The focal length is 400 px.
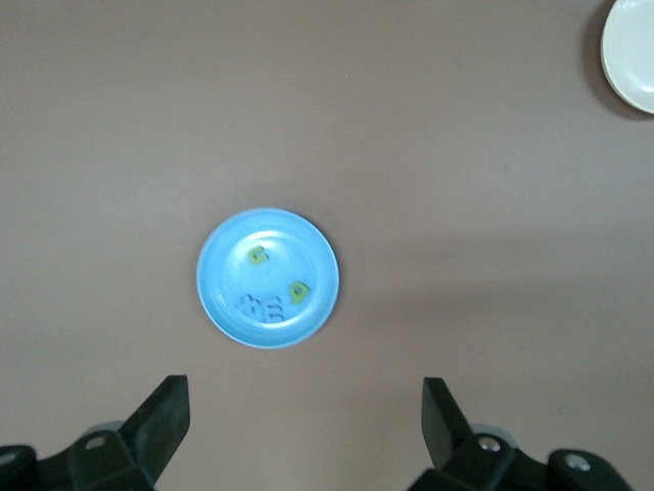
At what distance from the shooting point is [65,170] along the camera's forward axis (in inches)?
22.25

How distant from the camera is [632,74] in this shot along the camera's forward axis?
568 millimetres

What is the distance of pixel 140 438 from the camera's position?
0.378 feet

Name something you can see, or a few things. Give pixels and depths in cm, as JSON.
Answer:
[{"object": "cream-white plate", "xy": [633, 51], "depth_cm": 56.5}, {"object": "blue plate", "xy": [234, 265], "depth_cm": 57.7}]

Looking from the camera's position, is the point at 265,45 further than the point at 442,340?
No

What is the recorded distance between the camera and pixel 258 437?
0.605m

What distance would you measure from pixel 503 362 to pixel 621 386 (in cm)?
19.3

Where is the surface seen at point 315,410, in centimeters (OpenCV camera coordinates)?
(-2.3, 24.5, 60.4)

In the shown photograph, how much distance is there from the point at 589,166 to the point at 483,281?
232mm

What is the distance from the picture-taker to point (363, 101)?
569 mm

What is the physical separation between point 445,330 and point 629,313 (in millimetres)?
288

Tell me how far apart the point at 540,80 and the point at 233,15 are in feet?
1.479

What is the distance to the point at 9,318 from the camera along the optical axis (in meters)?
0.580

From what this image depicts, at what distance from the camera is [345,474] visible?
2.014 ft

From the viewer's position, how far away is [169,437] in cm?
13.4

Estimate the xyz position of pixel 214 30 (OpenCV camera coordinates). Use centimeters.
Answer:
(-16.4, -31.0, 55.6)
